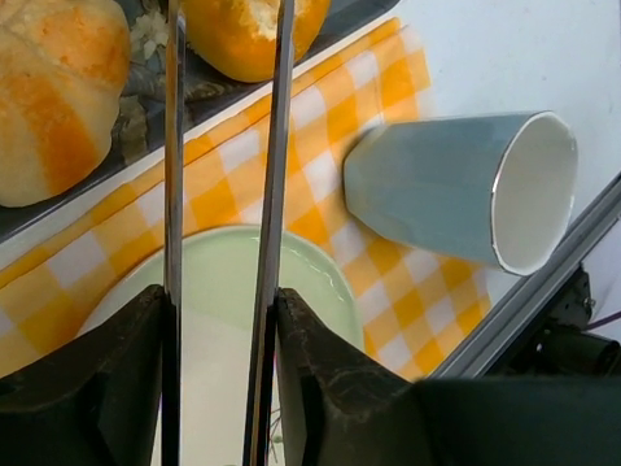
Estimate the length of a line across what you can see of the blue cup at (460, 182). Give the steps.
Real span ≈ 7.2 cm
Opposite edges: (460, 118), (460, 257)
Span in pixels = 257 − 118 = 139 px
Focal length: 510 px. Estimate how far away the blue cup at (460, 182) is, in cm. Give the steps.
Distance from the camera = focal length × real span / span in pixels = 510 × 7.2 / 139 = 26.4 cm
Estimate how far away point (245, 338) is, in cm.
29.9
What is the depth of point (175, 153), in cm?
16.2
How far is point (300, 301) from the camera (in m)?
0.130
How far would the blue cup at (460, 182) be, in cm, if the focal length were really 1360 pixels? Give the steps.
Distance from the camera = focal length × real span / span in pixels = 1360 × 7.2 / 139 = 70.4 cm
